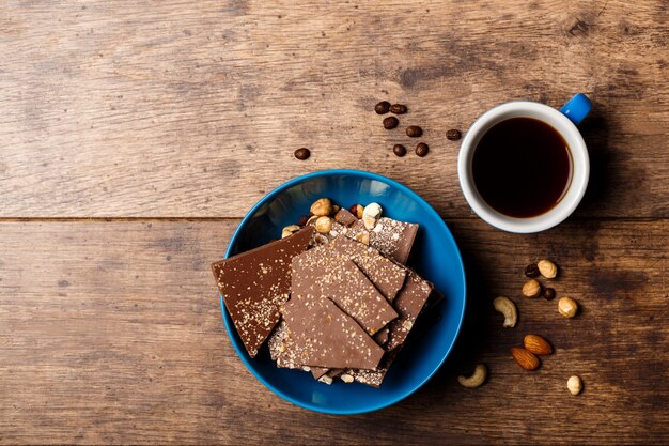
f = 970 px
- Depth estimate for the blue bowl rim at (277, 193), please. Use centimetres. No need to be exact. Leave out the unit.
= 67
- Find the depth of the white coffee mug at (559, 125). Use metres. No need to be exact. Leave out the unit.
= 0.66
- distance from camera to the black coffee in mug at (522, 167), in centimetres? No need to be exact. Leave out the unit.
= 68
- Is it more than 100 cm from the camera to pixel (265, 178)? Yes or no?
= No.
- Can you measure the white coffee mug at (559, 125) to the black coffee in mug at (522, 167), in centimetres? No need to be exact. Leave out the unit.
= 4
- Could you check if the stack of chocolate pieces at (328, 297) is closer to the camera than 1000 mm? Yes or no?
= Yes.
